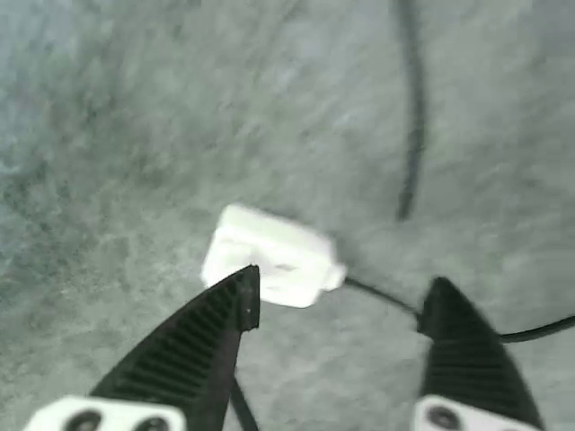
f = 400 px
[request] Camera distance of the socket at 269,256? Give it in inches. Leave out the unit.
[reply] 6.4
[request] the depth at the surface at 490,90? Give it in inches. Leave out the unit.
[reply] 5.9
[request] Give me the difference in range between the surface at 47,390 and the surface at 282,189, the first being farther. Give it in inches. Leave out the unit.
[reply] 2.0
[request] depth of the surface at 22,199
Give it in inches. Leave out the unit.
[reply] 6.7
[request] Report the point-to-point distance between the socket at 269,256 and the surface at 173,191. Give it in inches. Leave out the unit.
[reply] 1.9
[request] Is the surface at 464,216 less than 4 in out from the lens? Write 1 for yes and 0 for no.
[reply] 0
